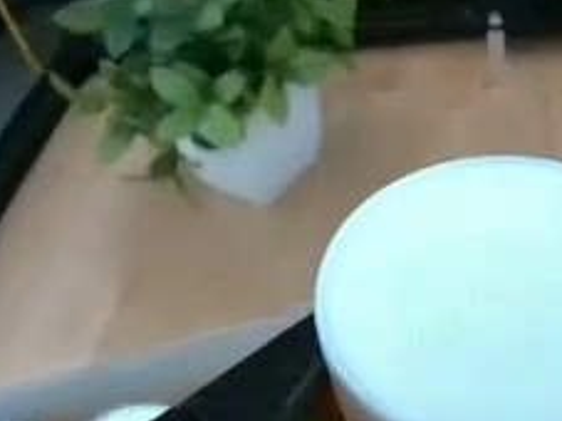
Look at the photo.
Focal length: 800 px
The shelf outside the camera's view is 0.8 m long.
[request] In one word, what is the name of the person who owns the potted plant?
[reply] Unknown
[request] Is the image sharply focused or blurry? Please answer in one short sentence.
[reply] The image is rather blurry.
[request] How far apart, point to point, are the spot at pixel 417,50 and the pill bottle at 516,382?
[reply] 19.2 in
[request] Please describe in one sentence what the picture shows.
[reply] The picture shows a large round white object close to the camera beside a black gripper part, with a green leafy plant in a white pot standing on a light brown surface behind it.
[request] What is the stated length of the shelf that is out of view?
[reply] It is 0.8 m.
